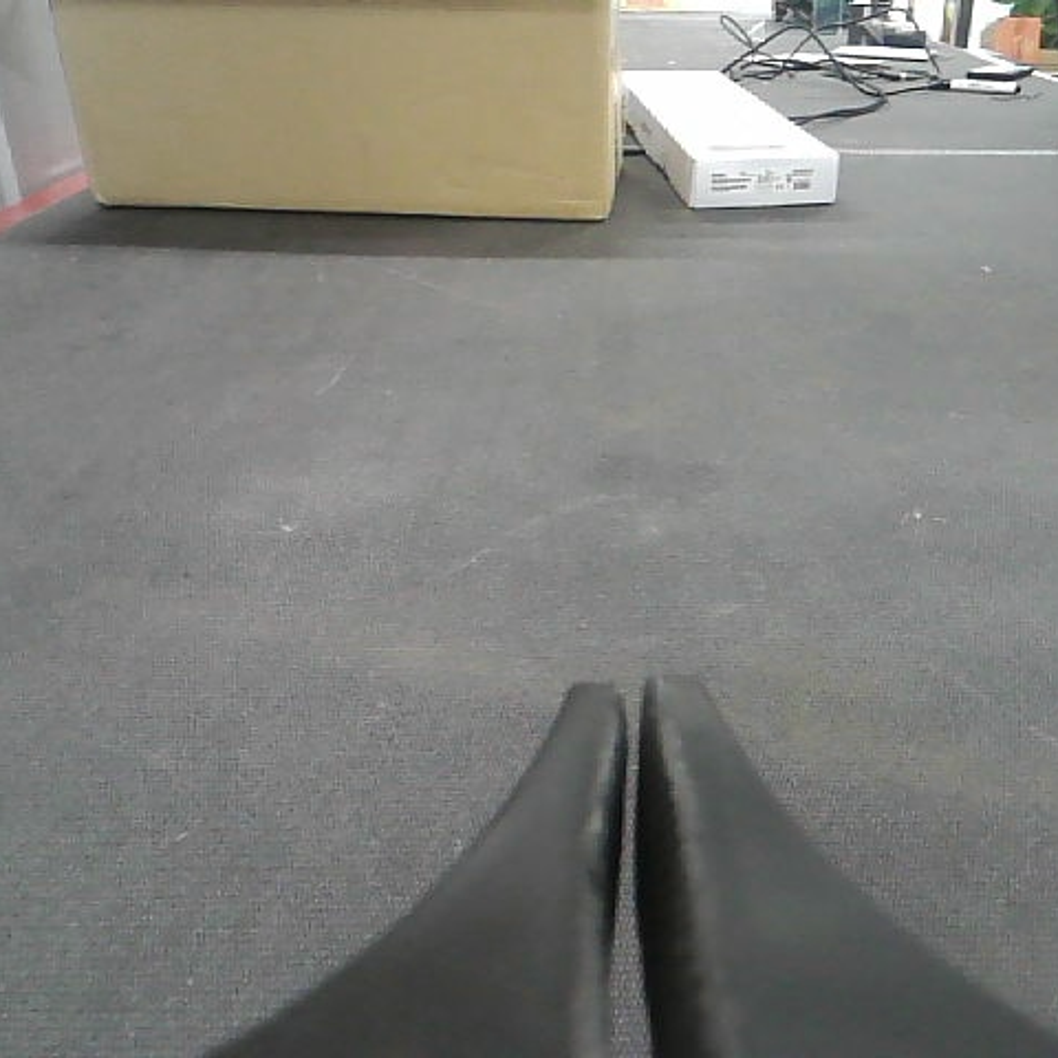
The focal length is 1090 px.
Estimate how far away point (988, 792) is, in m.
0.338
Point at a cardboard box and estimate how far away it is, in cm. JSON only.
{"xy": [344, 100], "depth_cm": 92.1}
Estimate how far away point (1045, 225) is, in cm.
97.4
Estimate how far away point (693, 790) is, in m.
0.092
